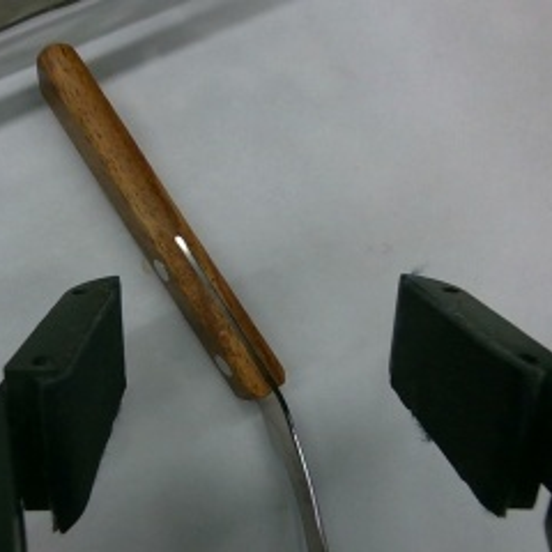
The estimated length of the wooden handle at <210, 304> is 4 inches.
